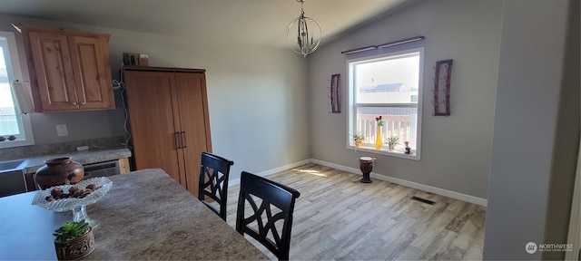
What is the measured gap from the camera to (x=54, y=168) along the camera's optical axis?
4.23 feet

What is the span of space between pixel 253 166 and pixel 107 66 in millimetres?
2517

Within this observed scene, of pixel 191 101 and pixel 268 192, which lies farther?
pixel 191 101

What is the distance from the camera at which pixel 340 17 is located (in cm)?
350

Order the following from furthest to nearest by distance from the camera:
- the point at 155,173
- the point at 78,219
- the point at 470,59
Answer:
the point at 470,59 → the point at 155,173 → the point at 78,219

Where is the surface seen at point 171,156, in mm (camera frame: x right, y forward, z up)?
(-1461, 2953, -317)

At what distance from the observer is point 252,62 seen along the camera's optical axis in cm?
408

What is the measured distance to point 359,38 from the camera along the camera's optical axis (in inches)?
157

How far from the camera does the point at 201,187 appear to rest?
1.87 meters

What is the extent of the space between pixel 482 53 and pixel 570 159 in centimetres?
202

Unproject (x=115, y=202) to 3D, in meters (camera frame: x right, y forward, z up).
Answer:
(-0.99, 1.37, -0.41)

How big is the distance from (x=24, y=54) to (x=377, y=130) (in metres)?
4.49

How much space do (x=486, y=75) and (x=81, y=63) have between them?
14.5ft

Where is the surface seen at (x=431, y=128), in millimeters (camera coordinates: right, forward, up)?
(1977, 3379, 32)

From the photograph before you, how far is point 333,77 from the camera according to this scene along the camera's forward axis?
443cm

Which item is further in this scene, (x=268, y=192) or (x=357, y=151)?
(x=357, y=151)

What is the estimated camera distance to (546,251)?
4.42 ft

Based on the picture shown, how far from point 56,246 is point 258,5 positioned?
2800mm

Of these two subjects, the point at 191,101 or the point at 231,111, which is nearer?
the point at 191,101

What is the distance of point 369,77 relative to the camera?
13.4 ft

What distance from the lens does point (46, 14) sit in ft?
7.93

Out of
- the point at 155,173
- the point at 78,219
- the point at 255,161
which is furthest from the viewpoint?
the point at 255,161

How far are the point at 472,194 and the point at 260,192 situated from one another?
314 centimetres
